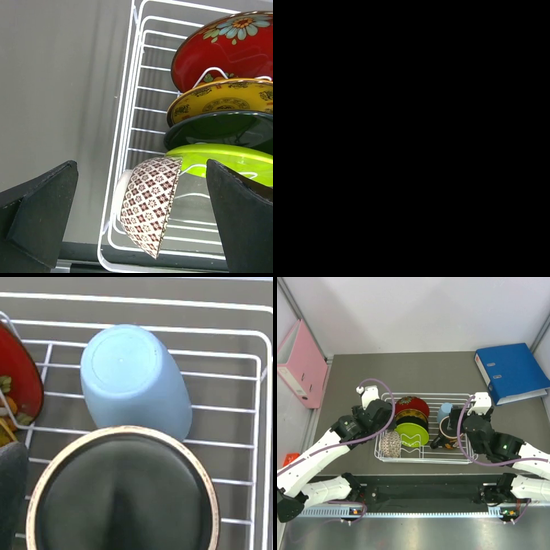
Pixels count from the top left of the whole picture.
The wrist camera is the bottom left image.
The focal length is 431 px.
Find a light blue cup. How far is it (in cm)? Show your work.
Position in the image: (134, 381)
Endpoints: (80, 370), (185, 387)
Size in the image = √((185 - 80)² + (387 - 370)²) = 106 px
Real size ≈ 6.5 cm
Depth = focal length · real size / size in the image = 431 · 6.5 / 106 = 26.4 cm
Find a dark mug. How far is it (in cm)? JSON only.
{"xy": [121, 526], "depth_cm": 21.2}
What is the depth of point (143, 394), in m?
0.25
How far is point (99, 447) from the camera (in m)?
0.23
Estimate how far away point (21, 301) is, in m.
0.43
